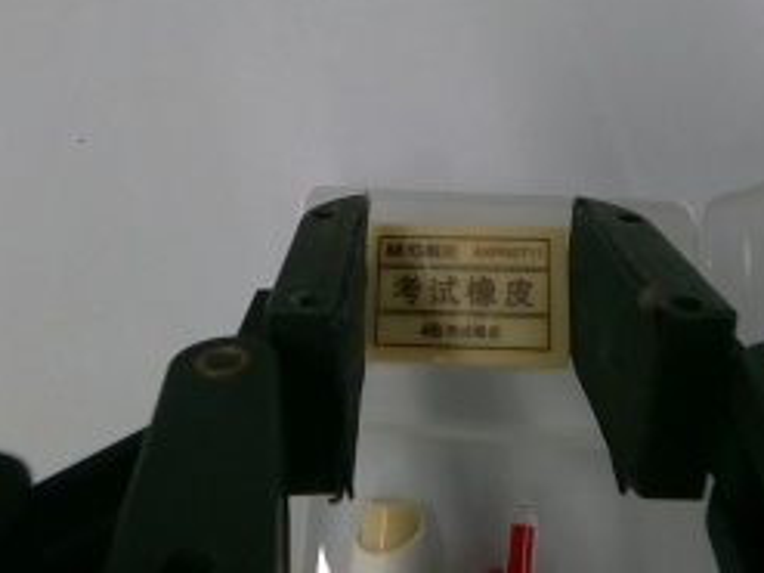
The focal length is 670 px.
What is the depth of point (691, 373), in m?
0.066
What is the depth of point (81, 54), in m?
0.163
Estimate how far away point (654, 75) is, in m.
0.149
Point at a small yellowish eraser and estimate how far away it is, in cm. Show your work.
Position in the image: (468, 298)
Edge pixels: (467, 227), (467, 363)
Size in pixels = 363 - 227 = 136 px
Physical size: about 1.8 cm
Depth = focal length * physical size / size in pixels = 670 * 1.8 / 136 = 8.9 cm
